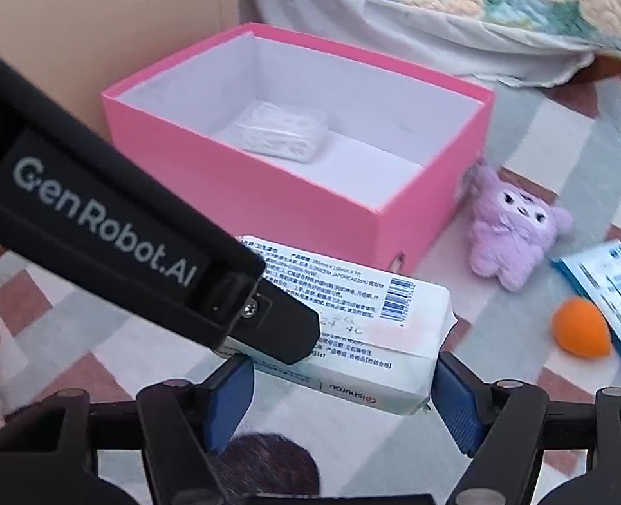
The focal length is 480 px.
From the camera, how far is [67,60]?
0.396 metres

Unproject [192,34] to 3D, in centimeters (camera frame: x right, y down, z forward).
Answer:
(-13.8, -24.9, 49.9)

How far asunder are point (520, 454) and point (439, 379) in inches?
2.35

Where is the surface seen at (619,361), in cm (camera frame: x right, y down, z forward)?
(24.0, 8.5, 31.1)

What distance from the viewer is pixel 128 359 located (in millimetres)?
328

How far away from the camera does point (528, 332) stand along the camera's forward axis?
13.18 inches

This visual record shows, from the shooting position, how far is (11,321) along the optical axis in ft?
1.142

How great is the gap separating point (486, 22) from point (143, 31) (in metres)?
0.389

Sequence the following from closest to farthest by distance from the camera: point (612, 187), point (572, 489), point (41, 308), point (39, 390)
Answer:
point (572, 489)
point (39, 390)
point (41, 308)
point (612, 187)

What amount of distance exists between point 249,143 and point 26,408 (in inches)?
13.10

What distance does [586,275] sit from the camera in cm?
35.0

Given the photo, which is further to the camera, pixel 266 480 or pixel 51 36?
pixel 51 36

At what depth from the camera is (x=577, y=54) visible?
0.456 metres

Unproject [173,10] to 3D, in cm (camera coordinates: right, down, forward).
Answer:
(-15.3, -26.3, 46.2)

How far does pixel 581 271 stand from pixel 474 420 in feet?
1.049

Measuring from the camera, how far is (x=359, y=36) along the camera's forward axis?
565 millimetres

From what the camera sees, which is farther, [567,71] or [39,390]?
[567,71]

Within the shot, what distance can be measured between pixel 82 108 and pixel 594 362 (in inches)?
20.52

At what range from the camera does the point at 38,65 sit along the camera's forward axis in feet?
1.226

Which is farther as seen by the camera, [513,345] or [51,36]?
[51,36]

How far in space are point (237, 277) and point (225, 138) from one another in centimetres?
45.9

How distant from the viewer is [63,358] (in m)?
0.327

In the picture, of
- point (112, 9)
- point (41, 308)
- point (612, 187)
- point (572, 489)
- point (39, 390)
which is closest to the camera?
point (572, 489)
